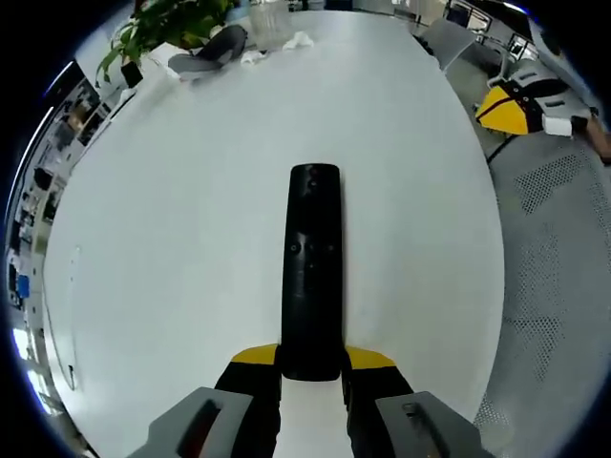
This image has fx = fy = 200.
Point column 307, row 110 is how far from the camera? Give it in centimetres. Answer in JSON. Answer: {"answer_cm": 18.3}
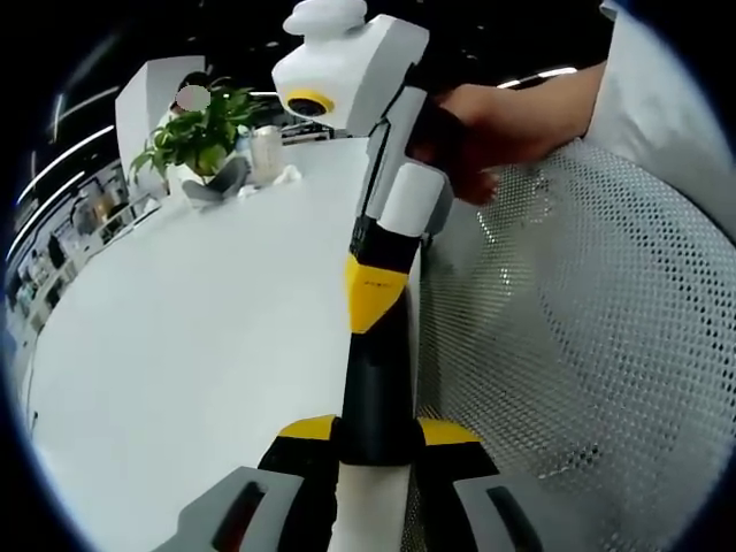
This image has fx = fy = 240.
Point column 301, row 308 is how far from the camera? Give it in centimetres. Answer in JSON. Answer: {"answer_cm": 19.5}
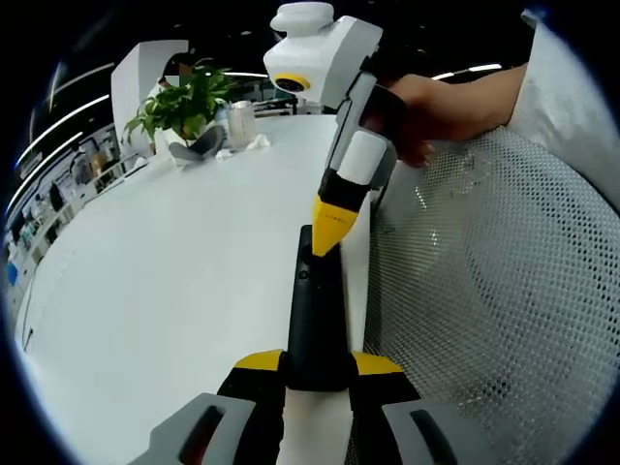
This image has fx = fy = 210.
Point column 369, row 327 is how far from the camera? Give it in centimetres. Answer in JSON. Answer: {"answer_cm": 16.7}
